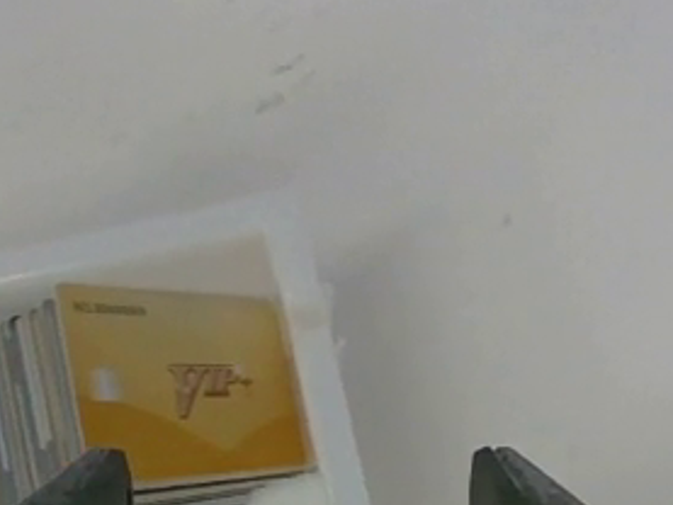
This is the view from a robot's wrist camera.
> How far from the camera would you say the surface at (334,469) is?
310 millimeters
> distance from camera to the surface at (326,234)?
354 millimeters
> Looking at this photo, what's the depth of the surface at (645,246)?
357 millimeters
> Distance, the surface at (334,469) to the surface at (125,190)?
120 millimeters
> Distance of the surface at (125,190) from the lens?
356 millimeters
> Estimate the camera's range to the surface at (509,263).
353 millimeters
